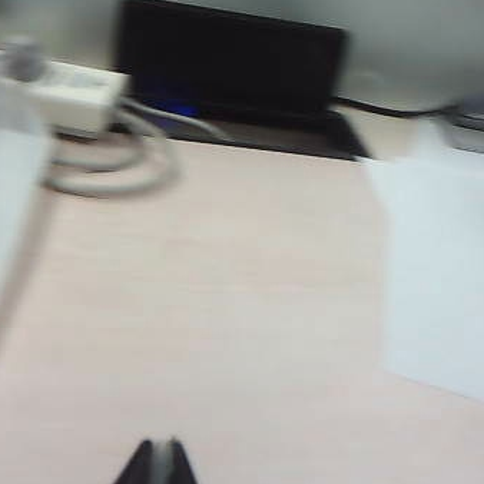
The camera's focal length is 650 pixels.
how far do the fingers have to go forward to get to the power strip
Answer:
approximately 40 centimeters
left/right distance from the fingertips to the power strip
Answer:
left 11 centimeters
